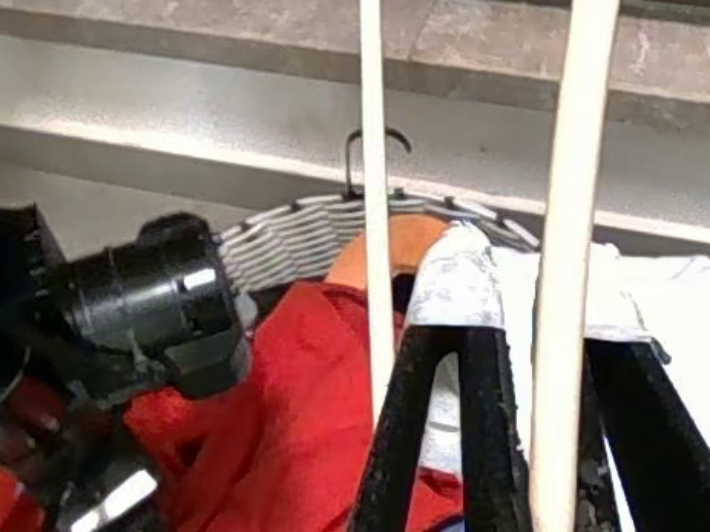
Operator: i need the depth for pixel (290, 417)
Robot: About 52.9 centimetres
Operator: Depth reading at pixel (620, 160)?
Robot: About 92.1 centimetres
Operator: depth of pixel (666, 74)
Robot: About 81.6 centimetres
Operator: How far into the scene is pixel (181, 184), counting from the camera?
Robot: About 113.8 centimetres
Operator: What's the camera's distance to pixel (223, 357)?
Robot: About 38.6 centimetres
